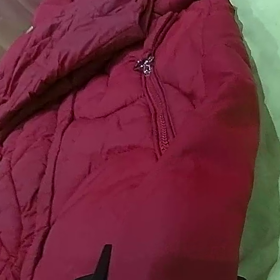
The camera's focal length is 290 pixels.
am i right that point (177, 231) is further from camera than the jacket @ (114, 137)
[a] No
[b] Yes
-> a
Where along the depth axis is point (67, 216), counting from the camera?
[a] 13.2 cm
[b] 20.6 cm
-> b
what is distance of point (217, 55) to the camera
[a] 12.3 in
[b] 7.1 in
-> b
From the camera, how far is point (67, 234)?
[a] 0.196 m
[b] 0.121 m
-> a
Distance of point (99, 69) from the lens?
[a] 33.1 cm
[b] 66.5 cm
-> a
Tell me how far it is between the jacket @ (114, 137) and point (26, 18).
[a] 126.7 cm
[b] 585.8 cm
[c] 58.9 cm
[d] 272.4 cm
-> c
